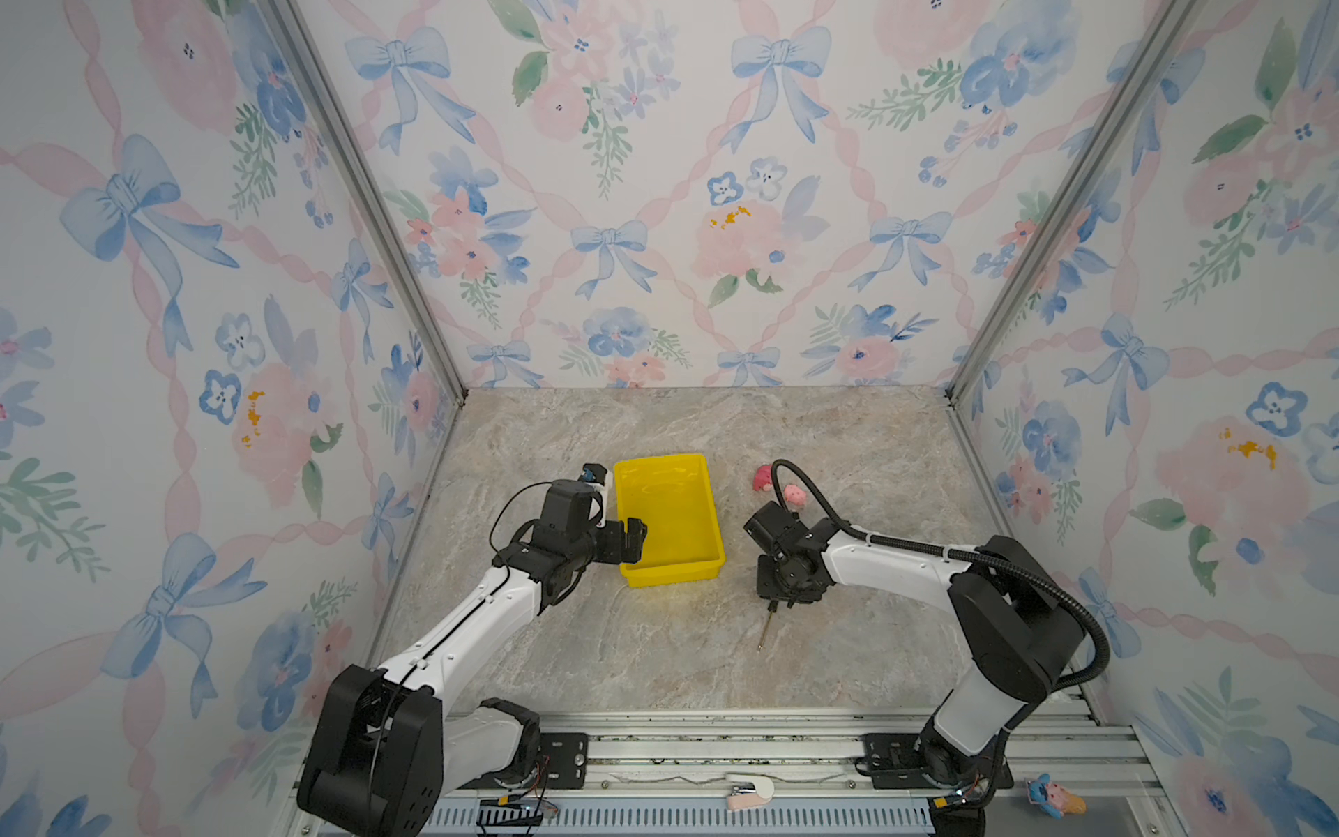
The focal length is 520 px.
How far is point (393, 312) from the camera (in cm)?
101.2
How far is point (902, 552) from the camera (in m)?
0.57
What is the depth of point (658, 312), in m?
1.10
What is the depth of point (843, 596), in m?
0.92
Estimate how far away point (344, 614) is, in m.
0.83
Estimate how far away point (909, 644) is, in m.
0.86
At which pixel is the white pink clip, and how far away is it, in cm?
(749, 791), 71.9 cm
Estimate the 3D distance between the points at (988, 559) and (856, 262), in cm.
68.3
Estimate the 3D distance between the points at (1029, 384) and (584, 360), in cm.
92.1
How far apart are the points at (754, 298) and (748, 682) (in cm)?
72.0
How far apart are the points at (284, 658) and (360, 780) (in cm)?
40.7
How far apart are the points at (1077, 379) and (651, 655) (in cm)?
86.2
